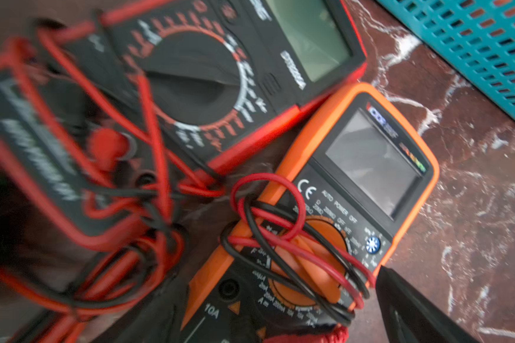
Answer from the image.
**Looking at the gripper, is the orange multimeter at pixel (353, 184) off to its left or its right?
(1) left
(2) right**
(2) right

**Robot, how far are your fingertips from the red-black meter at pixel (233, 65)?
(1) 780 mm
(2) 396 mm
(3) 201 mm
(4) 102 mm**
(4) 102 mm

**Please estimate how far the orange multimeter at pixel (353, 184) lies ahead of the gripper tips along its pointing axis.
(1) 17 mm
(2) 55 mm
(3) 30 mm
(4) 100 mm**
(3) 30 mm

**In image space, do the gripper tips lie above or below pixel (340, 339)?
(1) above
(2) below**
(1) above

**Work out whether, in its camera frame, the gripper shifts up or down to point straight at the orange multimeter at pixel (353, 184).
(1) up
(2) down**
(1) up

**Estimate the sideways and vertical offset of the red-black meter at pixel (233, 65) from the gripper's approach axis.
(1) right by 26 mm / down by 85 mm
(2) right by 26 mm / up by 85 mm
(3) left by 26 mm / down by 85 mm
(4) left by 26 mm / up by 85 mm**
(4) left by 26 mm / up by 85 mm

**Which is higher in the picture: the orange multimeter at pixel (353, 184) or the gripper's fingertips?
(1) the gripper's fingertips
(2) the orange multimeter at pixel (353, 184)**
(2) the orange multimeter at pixel (353, 184)

